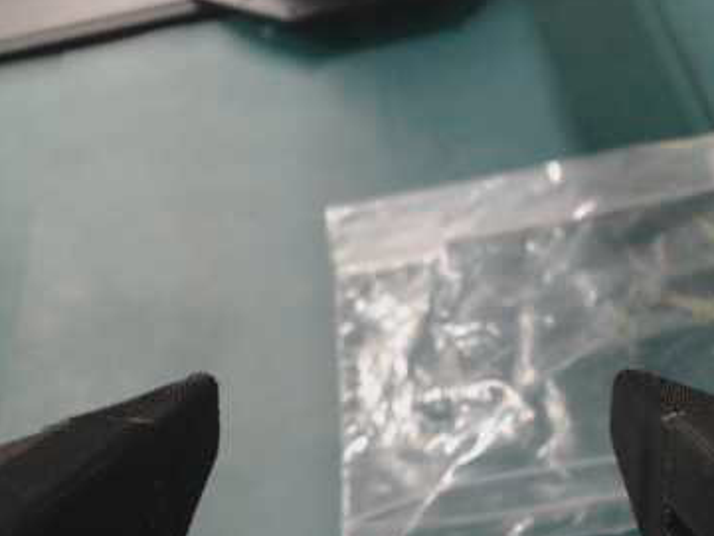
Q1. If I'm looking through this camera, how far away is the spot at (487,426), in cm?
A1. 46.7 cm

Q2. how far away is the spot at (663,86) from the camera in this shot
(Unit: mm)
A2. 610 mm

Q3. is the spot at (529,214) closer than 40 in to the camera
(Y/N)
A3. Y

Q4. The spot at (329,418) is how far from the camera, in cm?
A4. 49.0 cm

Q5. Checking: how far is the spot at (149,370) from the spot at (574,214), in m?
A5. 0.189 m

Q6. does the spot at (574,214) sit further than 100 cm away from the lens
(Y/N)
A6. N

